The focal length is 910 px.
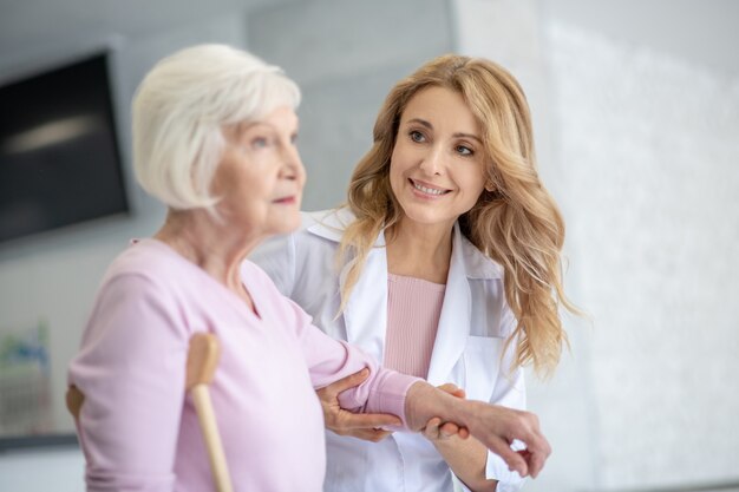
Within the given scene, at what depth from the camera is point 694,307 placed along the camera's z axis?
135 inches

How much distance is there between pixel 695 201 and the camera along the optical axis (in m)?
3.42

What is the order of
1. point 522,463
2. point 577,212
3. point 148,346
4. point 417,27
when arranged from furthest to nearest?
point 577,212, point 417,27, point 522,463, point 148,346

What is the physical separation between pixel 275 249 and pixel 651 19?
8.41ft

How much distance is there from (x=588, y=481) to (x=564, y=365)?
14.0 inches

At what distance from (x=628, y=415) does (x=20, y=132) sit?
254 cm

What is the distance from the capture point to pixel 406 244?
53.9 inches

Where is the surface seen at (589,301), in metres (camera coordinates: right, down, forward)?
(0.82, 0.21, 3.38)

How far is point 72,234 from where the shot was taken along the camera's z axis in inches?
134

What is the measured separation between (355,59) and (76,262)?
1416mm

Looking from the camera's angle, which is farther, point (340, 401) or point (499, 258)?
point (499, 258)

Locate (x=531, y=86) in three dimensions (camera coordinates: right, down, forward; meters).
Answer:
(0.47, -0.47, 2.66)

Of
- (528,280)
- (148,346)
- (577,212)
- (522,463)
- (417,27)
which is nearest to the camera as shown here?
(148,346)

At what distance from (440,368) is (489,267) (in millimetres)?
186

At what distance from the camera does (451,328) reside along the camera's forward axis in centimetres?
129

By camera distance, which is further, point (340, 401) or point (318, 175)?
point (318, 175)

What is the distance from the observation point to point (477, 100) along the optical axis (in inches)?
49.1

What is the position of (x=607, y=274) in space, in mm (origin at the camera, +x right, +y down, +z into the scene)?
(884, 105, 3381)

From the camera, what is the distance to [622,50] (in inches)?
134

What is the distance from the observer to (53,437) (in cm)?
339

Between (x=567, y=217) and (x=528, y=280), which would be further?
(x=567, y=217)

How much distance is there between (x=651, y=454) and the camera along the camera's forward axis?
3.33m

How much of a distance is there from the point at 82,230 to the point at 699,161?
2327 millimetres
